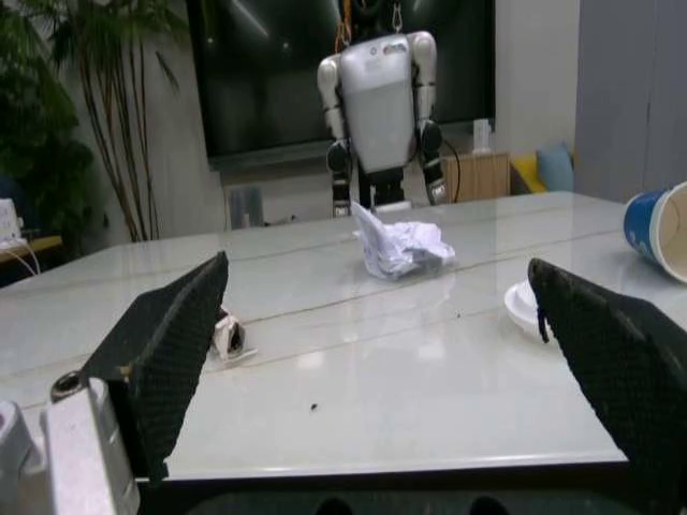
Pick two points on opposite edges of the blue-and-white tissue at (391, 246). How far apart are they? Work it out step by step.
True size ≈ 13.2 cm
Opposite edges: (357, 237), (449, 262)
Apparent size = √((449 − 357)² + (262 − 237)²) = 95 px
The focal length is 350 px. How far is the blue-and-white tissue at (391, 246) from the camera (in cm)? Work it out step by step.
Depth = focal length × true size ÷ apparent size = 350 × 13.2 ÷ 95 = 48.6 cm
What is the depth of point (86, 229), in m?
2.75
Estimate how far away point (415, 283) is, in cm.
45.0
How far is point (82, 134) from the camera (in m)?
2.54
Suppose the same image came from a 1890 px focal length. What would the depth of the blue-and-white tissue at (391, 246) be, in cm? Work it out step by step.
Depth = focal length × true size ÷ apparent size = 1890 × 13.2 ÷ 95 = 262.6 cm
